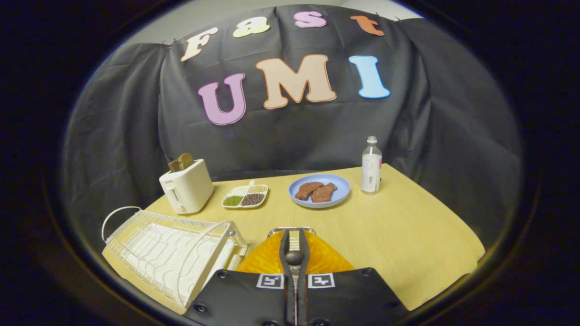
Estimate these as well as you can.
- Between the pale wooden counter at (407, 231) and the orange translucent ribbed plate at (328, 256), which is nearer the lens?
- The orange translucent ribbed plate, it seems.
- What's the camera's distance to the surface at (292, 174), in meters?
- Somewhere near 0.864 m.
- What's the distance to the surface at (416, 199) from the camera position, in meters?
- 0.350 m from the camera.
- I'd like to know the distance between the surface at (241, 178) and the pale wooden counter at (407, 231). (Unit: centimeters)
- That's roughly 86.1 cm.
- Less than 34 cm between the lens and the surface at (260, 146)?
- No.
